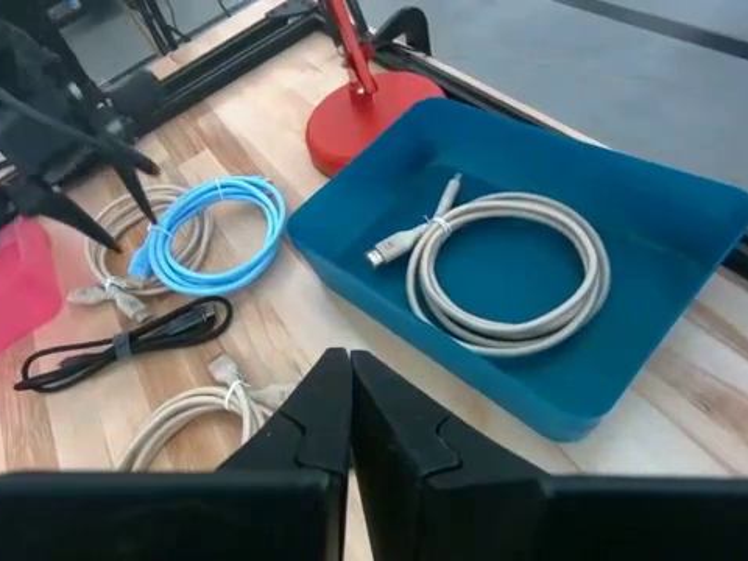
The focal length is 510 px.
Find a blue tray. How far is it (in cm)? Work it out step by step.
Location: (669, 217)
Opposite edges: (383, 134), (668, 330)
Apparent span = √((668 − 383)² + (330 − 134)²) = 346 px
True span ≈ 25.8 cm
Distance from the camera = focal length × true span ÷ apparent span = 510 × 25.8 ÷ 346 = 38.0 cm
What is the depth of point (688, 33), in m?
1.753
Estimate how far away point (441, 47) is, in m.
2.149
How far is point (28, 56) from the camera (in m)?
0.363
